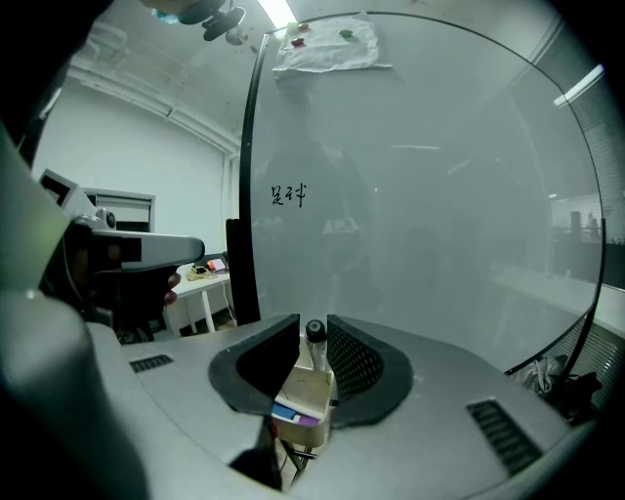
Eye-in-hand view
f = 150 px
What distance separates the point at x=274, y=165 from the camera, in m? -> 0.182
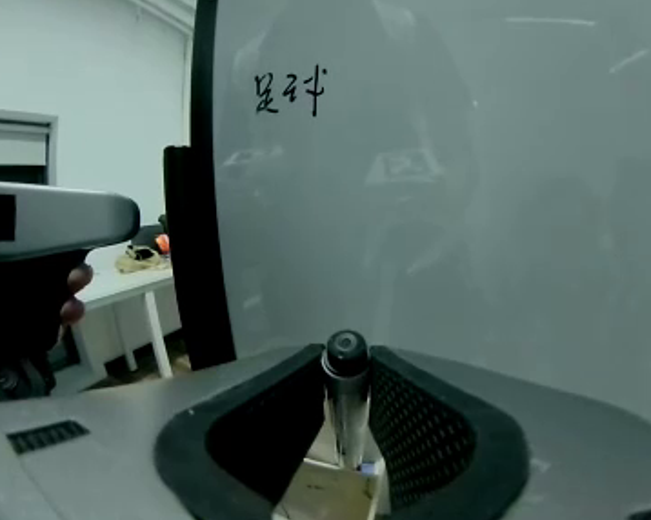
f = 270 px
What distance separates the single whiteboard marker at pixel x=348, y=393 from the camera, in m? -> 0.109
